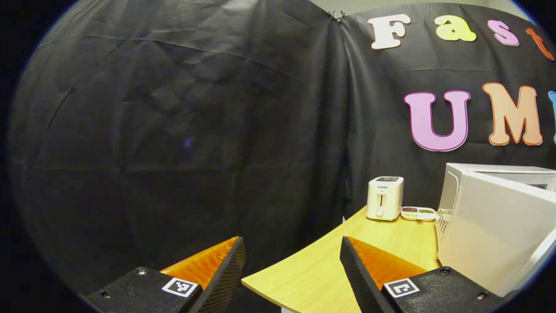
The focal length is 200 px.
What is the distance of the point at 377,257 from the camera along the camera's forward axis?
0.316ft

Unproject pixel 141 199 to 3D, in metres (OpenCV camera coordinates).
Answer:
(-0.339, 0.120, 0.385)

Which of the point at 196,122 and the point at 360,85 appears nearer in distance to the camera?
the point at 196,122

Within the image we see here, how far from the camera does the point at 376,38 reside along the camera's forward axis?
2.651 feet

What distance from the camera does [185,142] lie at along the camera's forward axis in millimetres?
462

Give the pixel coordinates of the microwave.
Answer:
(513, 175)

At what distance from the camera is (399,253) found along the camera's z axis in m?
0.38

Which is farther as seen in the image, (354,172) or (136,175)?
(354,172)

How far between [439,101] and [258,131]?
799mm

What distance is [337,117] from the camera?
2.969ft

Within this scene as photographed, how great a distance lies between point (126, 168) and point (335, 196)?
2.993 feet

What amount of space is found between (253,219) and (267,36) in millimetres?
742

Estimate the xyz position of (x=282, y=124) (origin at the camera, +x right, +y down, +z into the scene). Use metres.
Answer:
(0.017, -0.128, 0.676)

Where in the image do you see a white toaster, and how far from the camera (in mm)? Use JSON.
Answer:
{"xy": [385, 198], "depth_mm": 636}

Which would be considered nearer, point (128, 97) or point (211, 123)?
point (128, 97)

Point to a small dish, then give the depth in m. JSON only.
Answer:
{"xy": [418, 213], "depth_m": 0.618}

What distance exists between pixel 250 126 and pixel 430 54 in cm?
93.4

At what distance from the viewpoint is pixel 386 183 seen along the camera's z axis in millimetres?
643

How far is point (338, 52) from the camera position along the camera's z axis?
3.047ft

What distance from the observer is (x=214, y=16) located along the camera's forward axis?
0.46m
